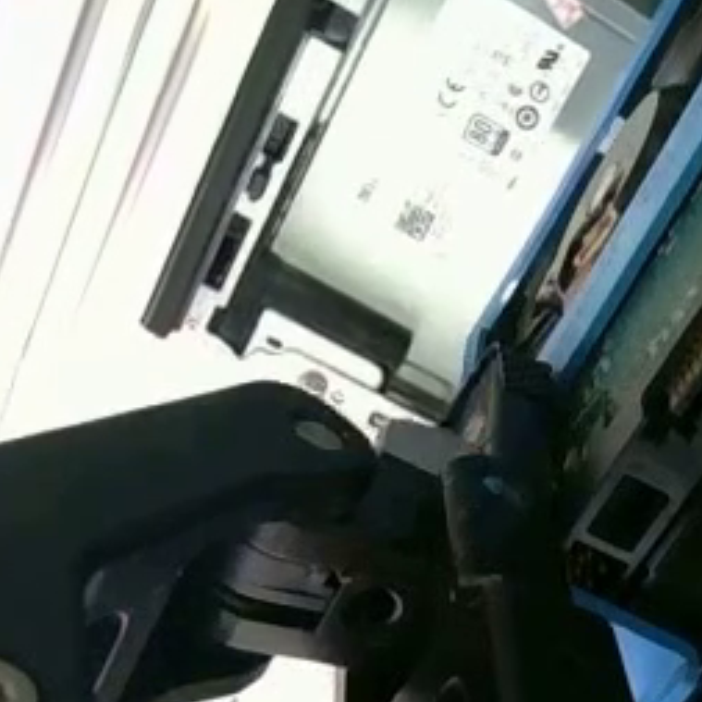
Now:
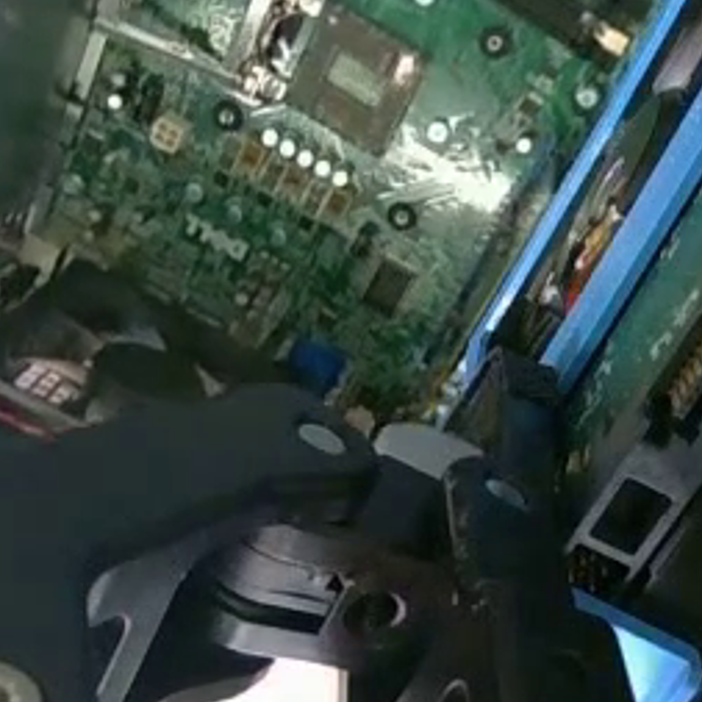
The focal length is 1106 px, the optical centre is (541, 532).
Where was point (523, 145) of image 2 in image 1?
out of view
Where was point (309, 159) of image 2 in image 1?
out of view
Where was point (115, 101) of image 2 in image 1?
hidden
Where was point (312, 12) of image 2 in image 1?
out of view
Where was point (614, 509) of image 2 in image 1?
moved
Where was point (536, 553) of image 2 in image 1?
on the gripper
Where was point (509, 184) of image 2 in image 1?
out of view
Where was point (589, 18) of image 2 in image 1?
out of view
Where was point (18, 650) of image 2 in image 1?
on the gripper
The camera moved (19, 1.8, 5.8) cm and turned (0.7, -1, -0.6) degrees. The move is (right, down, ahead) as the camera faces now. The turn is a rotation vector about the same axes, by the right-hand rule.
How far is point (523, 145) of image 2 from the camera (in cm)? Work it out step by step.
Same point in image 1: out of view, so can't triangulate
Depth: about 41.1 cm
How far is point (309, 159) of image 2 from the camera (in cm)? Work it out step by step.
Same point in image 1: out of view, so can't triangulate
Depth: about 41.3 cm
